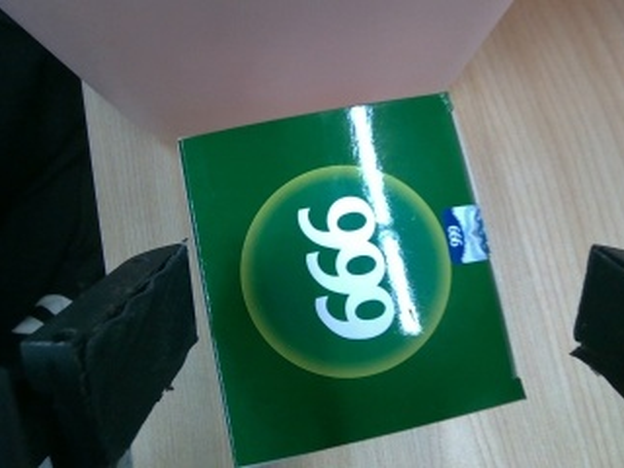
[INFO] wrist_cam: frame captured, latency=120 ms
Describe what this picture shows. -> A glossy green box with white numerals in a yellow-edged circle sits on a light wood-grain surface between two black gripper jaws, next to a pale pink surface.
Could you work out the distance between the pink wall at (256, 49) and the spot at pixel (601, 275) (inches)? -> 4.4 inches or so.
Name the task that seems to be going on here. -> Picking up the green box
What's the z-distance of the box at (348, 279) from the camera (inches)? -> Roughly 4.3 inches.
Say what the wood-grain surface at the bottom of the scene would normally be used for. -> It is normally used for resting things on.
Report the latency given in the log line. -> 120 ms
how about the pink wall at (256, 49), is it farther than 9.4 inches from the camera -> no
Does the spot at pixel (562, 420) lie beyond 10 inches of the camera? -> no
